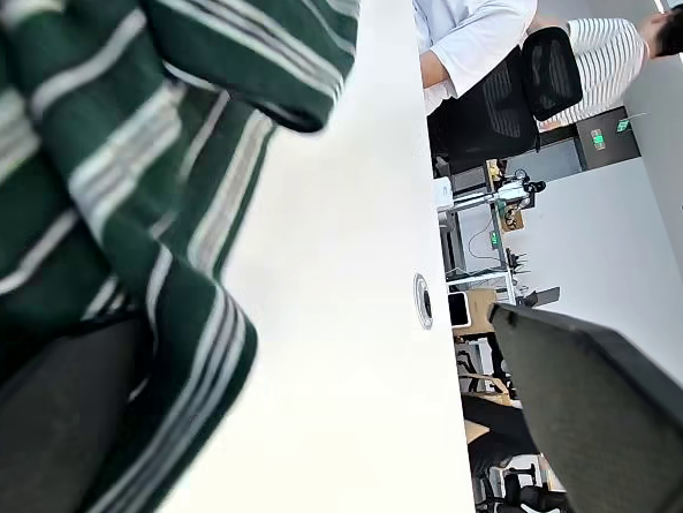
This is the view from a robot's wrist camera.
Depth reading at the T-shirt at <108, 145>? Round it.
~9 centimeters
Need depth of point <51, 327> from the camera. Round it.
~8 centimeters
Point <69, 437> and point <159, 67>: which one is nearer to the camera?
point <69, 437>
